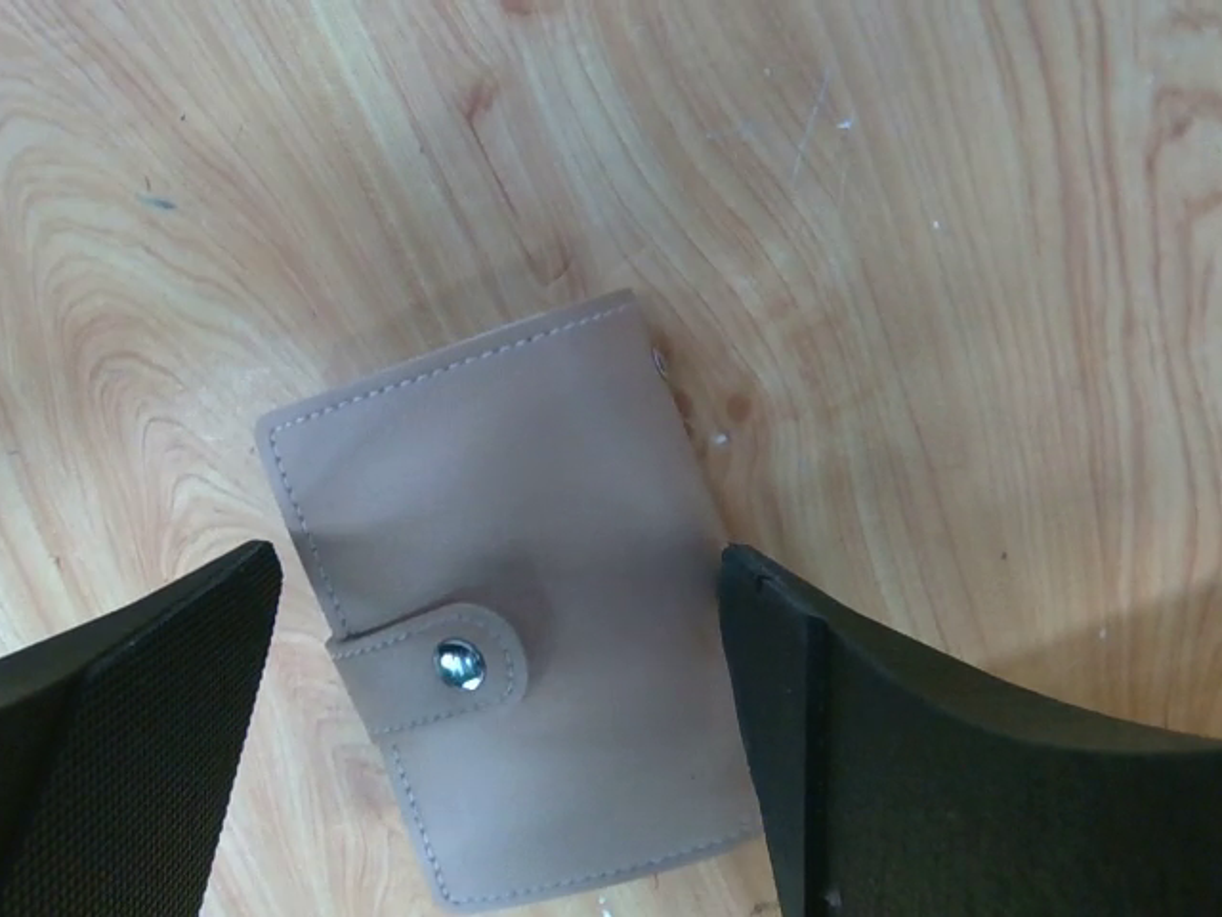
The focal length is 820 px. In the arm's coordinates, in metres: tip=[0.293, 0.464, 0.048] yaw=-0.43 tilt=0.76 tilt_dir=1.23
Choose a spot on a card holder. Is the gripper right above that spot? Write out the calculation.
Card holder: at (489, 488)
Going straight down, the gripper lands at: (498, 561)
Gap right in the picture ≈ -0.002 m
Gap up in the picture ≈ 0.013 m
Picture right, in the arm's axes = (cos(yaw), sin(yaw)) = (cos(-0.43), sin(-0.43)) = (0.909, -0.417)
Picture up, in the arm's axes = (-sin(yaw), cos(yaw)) = (0.417, 0.909)
Move = gap right * picture right + gap up * picture up = -0.002 * (0.909, -0.417) + 0.013 * (0.417, 0.909) = (0.004, 0.013) m
Target = tip + move = (0.293, 0.464) + (0.004, 0.013) = (0.297, 0.477) m
Length of the move = sqrt(0.004^2 + 0.013^2) = 0.014 m
Lined up (within 0.02 m)? 0.014 < 0.02, so yes
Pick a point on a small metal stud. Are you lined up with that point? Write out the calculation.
Small metal stud: at (463, 669)
Going straight down, the gripper lands at: (498, 561)
Gap right in the picture ≈ -0.006 m
Gap up in the picture ≈ -0.018 m
Picture right, in the arm's axes = (cos(yaw), sin(yaw)) = (cos(-0.43), sin(-0.43)) = (0.909, -0.417)
Picture up, in the arm's axes = (-sin(yaw), cos(yaw)) = (0.417, 0.909)
Move = gap right * picture right + gap up * picture up = -0.006 * (0.909, -0.417) + (-0.018) * (0.417, 0.909) = (-0.013, -0.014) m
Target = tip + move = (0.293, 0.464) + (-0.013, -0.014) = (0.280, 0.450) m
Length of the move = sqrt((-0.013)^2 + (-0.014)^2) = 0.019 m
Lined up (within 0.02 m)? 0.019 < 0.02, so yes
